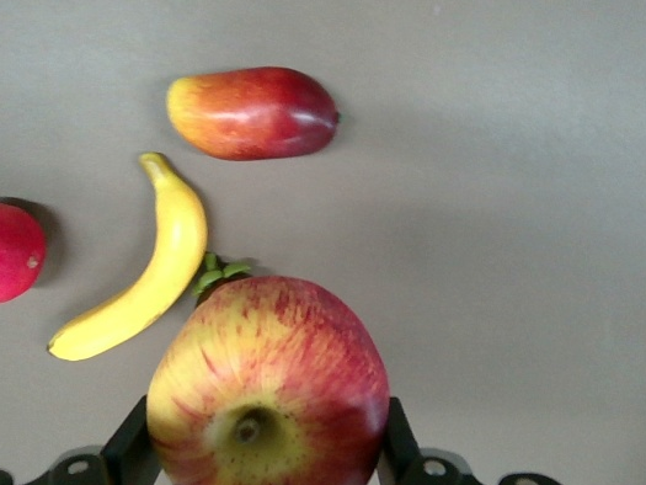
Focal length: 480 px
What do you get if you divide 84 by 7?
84 divided by 7 is 12.
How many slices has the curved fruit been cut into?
None, it's whole.
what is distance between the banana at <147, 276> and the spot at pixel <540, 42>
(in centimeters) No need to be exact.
36
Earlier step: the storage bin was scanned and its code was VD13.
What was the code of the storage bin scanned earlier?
VD13
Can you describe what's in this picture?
A banana, a red and yellow apple, an oblong red and yellow fruit, part of a round red fruit and something with green leaves behind the apple are on a plain grey surface, with black gripper parts at the bottom edge.
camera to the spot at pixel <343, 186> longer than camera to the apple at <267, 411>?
yes
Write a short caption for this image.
Colourful fruit on a grey surface, seen from above a gripper.
